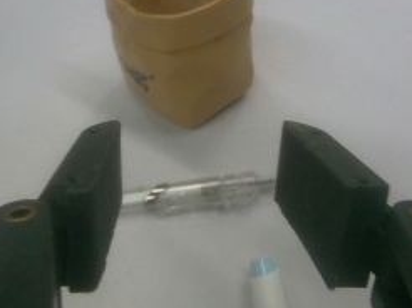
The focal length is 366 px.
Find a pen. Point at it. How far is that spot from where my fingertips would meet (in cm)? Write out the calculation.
Where the fingertips would meet: at (195, 145), depth ≈ 11.2 cm
Pen: at (198, 194), depth ≈ 17.9 cm
Forward = object depth - fingertip depth = 17.9 - 11.2 = 6.7 cm
Right of the fingertips ≈ 0.7 cm
Down from the fingertips ≈ 2.8 cm
Distance = sqrt(forward^2 + right^2 + down^2) = sqrt(6.7^2 + 0.7^2 + 2.8^2) = 7.3 cm
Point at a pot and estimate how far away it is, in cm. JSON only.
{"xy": [190, 30], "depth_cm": 16.0}
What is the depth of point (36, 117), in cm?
24.0
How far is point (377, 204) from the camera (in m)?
0.069
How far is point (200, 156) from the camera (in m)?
0.200
